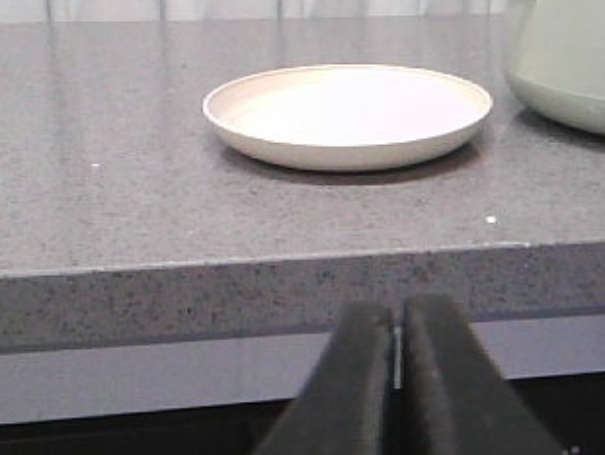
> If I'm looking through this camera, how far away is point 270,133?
0.653 metres
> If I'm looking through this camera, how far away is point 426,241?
0.504 metres
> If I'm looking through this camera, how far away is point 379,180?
0.583 metres
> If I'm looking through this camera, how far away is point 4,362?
0.509 metres
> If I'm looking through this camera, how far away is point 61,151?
0.657 metres
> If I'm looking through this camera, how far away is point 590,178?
0.576 metres
